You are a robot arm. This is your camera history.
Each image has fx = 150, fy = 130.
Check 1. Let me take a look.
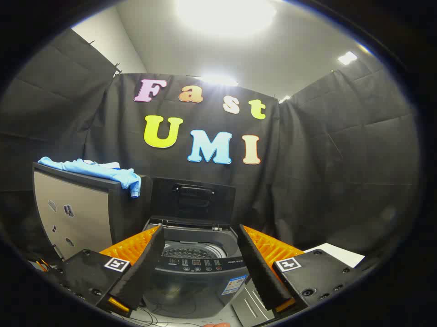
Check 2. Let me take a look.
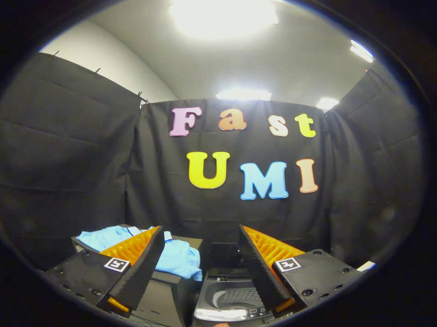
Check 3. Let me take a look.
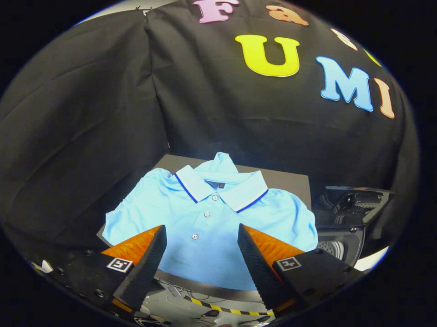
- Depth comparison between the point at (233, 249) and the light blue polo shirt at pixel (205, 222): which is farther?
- The light blue polo shirt at pixel (205, 222)
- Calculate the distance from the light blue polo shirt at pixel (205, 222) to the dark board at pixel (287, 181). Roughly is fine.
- 21 centimeters
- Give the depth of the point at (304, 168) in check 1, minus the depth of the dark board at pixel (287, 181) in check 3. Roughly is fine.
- 65 centimeters
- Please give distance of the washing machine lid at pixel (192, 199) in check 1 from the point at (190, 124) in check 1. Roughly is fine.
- 82 centimeters
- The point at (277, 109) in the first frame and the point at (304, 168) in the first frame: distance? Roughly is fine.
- 84 centimeters
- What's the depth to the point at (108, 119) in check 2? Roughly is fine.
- 86 centimeters
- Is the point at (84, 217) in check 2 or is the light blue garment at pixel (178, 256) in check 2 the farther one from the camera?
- The point at (84, 217) in check 2
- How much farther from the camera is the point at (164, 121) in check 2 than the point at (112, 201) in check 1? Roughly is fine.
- 90 centimeters
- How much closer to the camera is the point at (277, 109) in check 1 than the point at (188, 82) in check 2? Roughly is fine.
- 83 centimeters
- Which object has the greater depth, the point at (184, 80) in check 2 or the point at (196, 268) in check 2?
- The point at (184, 80) in check 2
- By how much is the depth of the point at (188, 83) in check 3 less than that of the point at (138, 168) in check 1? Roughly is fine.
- 36 centimeters
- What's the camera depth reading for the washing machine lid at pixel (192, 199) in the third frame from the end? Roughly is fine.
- 61 centimeters
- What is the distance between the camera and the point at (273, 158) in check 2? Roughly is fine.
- 108 centimeters
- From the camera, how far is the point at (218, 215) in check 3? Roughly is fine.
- 24 centimeters
